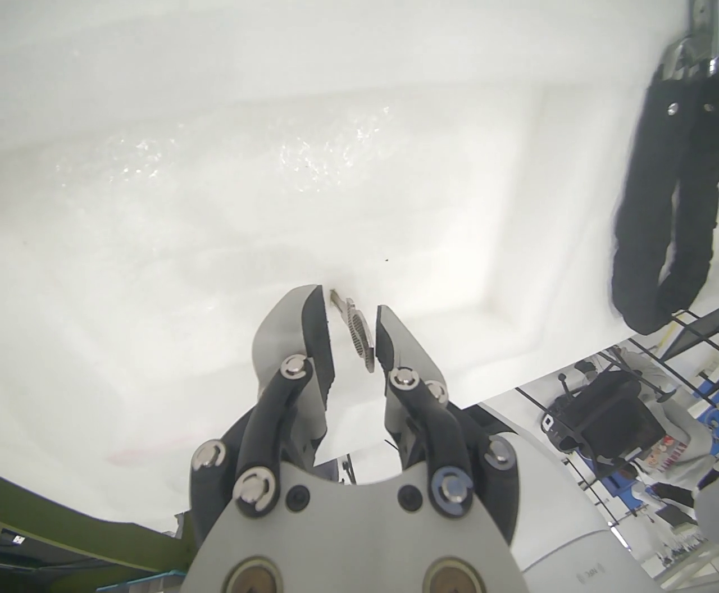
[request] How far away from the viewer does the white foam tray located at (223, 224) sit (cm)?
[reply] Estimated at 12.2 centimeters.
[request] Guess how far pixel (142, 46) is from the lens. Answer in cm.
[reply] That's 8.4 centimeters.
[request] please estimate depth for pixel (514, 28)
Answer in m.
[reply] Looks like 0.104 meters.
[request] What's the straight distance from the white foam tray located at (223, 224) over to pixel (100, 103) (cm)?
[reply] ~6.0 centimeters
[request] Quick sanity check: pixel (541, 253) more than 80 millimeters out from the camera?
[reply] Yes.
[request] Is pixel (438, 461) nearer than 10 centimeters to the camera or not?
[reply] Yes.
